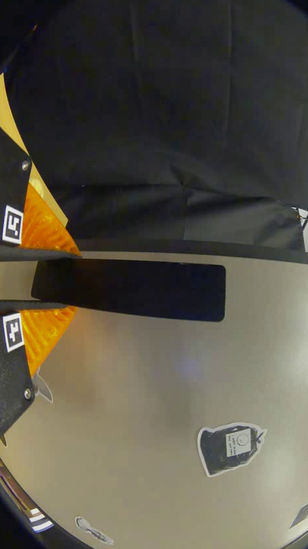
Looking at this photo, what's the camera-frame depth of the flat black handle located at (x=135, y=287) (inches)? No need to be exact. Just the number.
5
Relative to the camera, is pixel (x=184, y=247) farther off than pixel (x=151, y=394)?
yes
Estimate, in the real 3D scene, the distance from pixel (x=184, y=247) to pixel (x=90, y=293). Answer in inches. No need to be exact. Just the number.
3
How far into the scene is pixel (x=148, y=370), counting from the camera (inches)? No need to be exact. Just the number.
5
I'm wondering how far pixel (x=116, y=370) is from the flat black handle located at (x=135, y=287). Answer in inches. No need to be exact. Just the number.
3
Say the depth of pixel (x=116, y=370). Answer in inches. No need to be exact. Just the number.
5
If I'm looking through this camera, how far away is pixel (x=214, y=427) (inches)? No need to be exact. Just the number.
4
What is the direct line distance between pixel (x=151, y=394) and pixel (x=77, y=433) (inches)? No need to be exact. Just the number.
3
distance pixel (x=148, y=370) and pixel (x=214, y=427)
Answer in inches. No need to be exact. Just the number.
3
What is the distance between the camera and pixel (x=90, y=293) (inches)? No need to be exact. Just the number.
5
